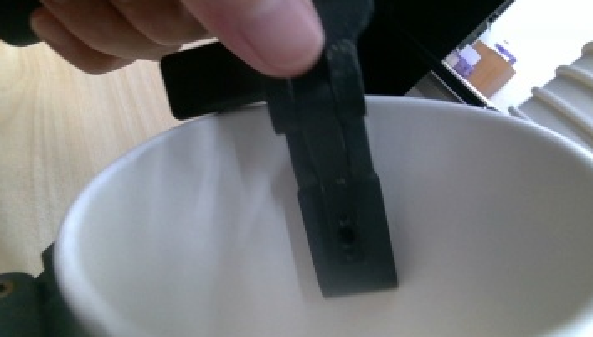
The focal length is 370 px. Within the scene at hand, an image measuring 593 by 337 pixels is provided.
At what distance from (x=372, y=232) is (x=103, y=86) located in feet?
0.718

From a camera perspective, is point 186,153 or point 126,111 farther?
point 126,111

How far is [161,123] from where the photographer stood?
0.821 feet

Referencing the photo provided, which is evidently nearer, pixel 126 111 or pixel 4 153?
pixel 4 153

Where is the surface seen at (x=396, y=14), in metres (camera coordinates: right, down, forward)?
(0.363, -0.564, 1.340)

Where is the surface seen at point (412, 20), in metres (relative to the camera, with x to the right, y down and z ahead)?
(0.420, -0.533, 1.326)

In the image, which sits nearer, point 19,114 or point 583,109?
point 583,109

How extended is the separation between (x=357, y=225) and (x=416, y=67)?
4.550 ft

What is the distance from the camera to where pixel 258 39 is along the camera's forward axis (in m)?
0.062

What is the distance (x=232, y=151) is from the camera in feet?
0.291

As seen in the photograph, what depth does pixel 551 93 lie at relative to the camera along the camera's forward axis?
16.4 centimetres

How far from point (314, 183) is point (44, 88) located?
7.72 inches

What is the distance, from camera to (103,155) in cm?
19.9

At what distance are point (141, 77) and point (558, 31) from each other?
16.074 feet

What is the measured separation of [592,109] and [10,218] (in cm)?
24.0

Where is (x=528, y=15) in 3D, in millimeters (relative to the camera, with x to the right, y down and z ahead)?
(2625, -1729, 4181)

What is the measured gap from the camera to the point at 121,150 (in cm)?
20.9

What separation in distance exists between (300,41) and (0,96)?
197mm

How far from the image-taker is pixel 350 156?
8.4 centimetres

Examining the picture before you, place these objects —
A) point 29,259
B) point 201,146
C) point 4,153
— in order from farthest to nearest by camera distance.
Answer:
point 4,153 → point 29,259 → point 201,146

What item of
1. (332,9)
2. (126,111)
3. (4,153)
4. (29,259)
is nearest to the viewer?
(332,9)

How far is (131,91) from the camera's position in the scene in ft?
0.836

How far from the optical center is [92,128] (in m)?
0.208
